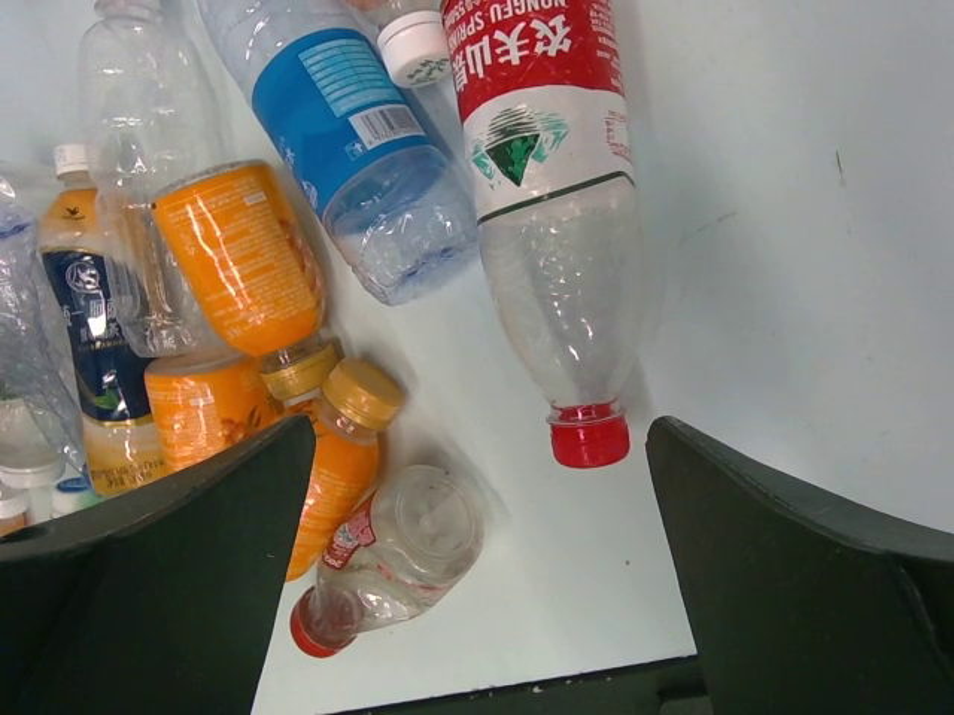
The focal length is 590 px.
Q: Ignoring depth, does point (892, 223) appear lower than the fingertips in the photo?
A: No
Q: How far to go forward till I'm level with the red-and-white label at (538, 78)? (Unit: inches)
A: About 4.5 inches
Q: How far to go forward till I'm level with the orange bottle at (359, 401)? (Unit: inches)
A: About 3.3 inches
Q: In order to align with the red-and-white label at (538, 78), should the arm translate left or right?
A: Right
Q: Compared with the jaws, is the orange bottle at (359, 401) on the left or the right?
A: Left
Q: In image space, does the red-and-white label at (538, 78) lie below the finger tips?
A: No
